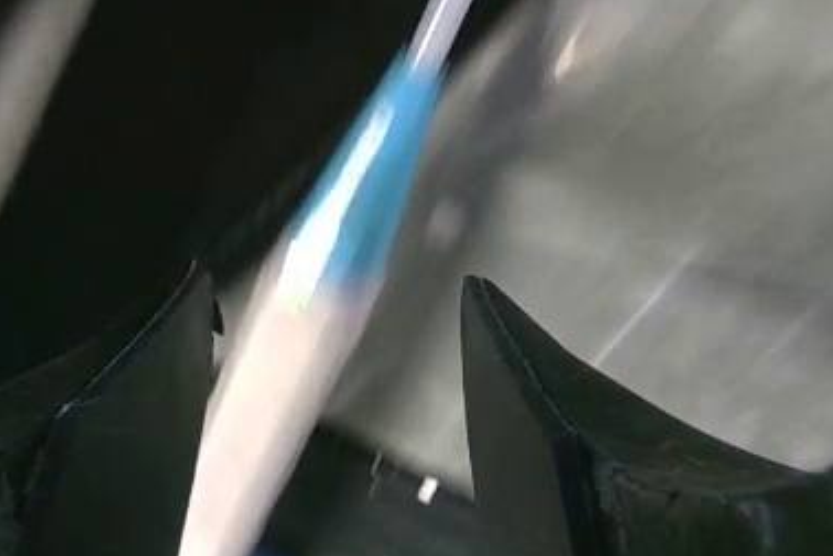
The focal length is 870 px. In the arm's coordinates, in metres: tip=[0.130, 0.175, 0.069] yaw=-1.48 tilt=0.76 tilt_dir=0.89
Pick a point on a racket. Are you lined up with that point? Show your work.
Racket: at (353, 190)
Spot straight below the gripper: (498, 185)
Offset right in the image ≈ -0.011 m
Offset up in the image ≈ 0.010 m
Image right, in the arm's axes = (cos(yaw), sin(yaw)) = (cos(-1.48), sin(-1.48)) = (0.091, -0.996)
Image up, in the arm's axes = (-sin(yaw), cos(yaw)) = (0.996, 0.091)
Move = offset right × image right + offset up × image up = -0.011 × (0.091, -0.996) + 0.010 × (0.996, 0.091) = (0.009, 0.012) m
New position = tip + move = (0.130, 0.175) + (0.009, 0.012) = (0.139, 0.187) m
Distance to move = √(0.009² + 0.012²) = 0.015 m
Lined up (within 0.02 m)? 0.015 < 0.02, so yes
